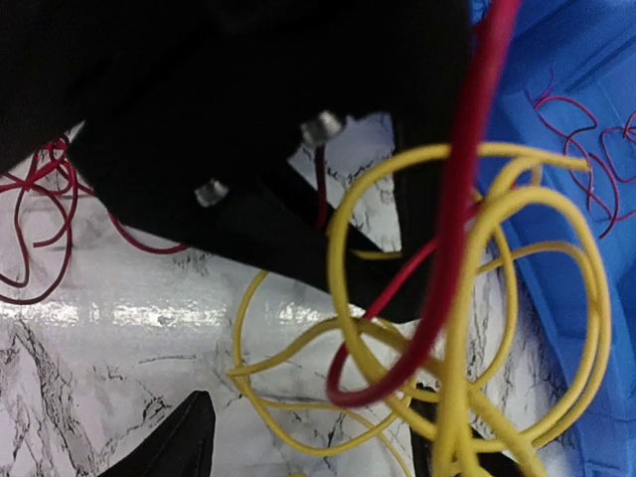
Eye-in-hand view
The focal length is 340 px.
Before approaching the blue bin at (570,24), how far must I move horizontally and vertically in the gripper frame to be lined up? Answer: It's 81 mm to the right and 116 mm up.
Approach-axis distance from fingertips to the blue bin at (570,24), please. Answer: Approximately 31 mm.
